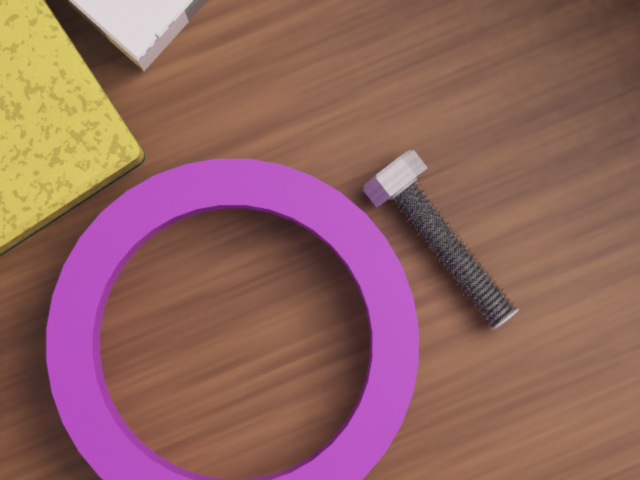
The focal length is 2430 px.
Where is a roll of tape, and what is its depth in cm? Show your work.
Location: (189, 199)
Endpoints: (48, 319), (416, 319)
Span in the image = 416 - 48 = 368 px
Actual span ~ 10.0 cm
Distance = focal length * actual span / span in the image = 2430 * 10.0 / 368 = 66.0 cm
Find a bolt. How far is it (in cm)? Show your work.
Location: (438, 234)
Endpoints: (386, 167), (505, 320)
Span in the image = sqrt((505 - 386)**2 + (320 - 167)**2) = 194 px
Actual span ~ 5.4 cm
Distance = focal length * actual span / span in the image = 2430 * 5.4 / 194 = 67.6 cm
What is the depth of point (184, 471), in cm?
67.1
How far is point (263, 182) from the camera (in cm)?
65.7
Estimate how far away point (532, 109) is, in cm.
68.3
